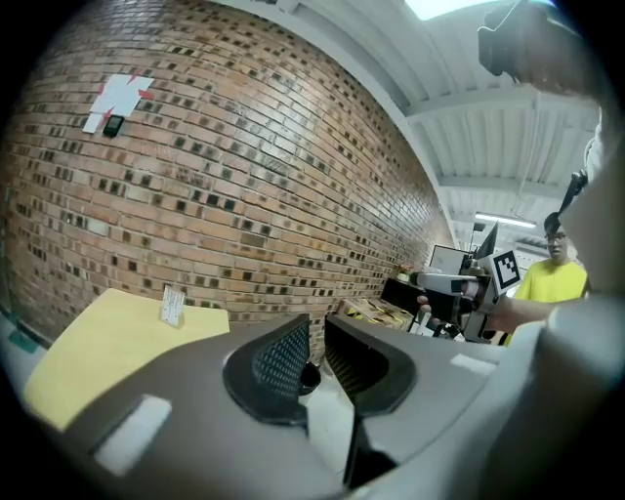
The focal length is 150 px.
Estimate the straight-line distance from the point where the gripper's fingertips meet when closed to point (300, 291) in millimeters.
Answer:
799

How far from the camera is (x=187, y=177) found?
45.3cm

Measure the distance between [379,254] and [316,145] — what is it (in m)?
1.00

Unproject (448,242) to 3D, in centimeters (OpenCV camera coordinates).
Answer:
(361.7, -8.6, 316.8)

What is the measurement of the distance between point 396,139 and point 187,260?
70.49 inches

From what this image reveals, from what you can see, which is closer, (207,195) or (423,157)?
(207,195)

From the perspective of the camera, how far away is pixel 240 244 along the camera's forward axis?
634 mm

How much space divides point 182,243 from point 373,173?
1.24 m

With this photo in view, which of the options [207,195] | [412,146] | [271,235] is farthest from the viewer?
[412,146]

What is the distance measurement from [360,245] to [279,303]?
0.70 metres

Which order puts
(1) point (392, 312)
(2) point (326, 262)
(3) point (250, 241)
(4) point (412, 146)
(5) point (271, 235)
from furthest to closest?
(4) point (412, 146) → (1) point (392, 312) → (2) point (326, 262) → (5) point (271, 235) → (3) point (250, 241)

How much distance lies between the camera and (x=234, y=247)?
0.62 m

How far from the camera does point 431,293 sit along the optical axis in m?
0.22

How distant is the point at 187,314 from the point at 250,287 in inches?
12.55

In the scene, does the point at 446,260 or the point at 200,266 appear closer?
the point at 200,266

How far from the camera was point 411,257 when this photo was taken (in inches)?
67.27

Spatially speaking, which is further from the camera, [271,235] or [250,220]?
[271,235]

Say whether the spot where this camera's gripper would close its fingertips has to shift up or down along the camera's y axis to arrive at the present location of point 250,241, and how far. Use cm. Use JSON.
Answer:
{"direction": "up", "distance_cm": 7.3}

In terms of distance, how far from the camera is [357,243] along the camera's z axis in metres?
1.06

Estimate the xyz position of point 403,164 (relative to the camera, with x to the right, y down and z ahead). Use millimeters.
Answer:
(879, -803, 1215)

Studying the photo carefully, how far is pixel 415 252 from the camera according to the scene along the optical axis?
1761mm

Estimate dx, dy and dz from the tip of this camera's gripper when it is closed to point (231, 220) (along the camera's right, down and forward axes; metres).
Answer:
(-0.369, -0.166, 0.481)

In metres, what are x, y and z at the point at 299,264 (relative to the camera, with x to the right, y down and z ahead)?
(-0.086, 0.104, 0.827)

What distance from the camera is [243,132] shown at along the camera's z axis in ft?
1.71

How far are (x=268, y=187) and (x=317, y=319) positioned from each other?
0.93 metres

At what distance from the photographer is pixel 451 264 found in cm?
183.4

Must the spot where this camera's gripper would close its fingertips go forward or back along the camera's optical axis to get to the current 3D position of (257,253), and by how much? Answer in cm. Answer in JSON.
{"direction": "forward", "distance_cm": 57.6}
